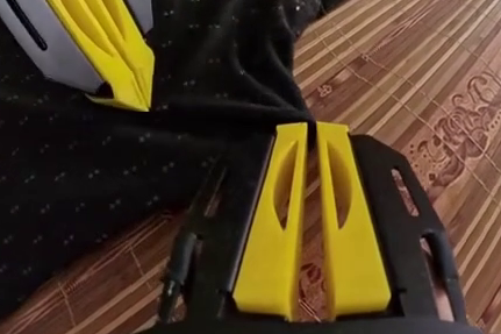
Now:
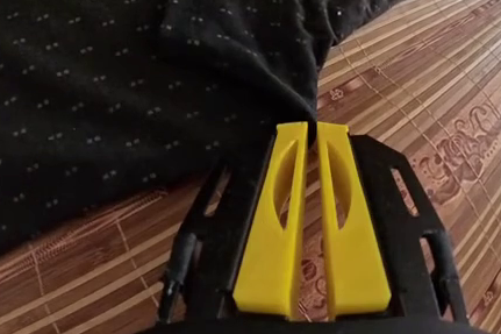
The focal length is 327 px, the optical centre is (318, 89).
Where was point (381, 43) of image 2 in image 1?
[367, 28]
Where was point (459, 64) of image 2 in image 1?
[452, 35]
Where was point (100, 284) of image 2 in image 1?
[123, 309]
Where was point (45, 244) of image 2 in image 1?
[71, 279]
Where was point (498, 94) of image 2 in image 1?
[498, 60]
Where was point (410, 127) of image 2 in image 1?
[404, 112]
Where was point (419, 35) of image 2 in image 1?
[405, 12]
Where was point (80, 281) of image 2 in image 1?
[106, 308]
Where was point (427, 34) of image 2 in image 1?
[414, 9]
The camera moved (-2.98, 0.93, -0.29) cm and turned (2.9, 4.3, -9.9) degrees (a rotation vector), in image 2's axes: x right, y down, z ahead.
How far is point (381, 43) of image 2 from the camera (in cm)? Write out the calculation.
Same point in image 1: (367, 28)
Lens distortion: small
Corrected for the turn = (367, 28) rotated by (-2.9, -4.3, 9.9) degrees = (350, 52)
Parallax in x = 350 - 381 = -31 px
Pixels from centre = 350 - 318 = 32 px
Depth = (focal length × move right - pixels from centre × move ahead) / parallax = (327 × (-2.98) - 32 × (-0.29)) / (-31) = (-974.46 - (-9.28)) / (-31) = -965.18 / (-31) = 31.1 cm
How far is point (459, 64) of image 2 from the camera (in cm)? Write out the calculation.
Same point in image 1: (452, 35)
Lens distortion: too large to triangulate
Estimated depth ≈ 31.4 cm
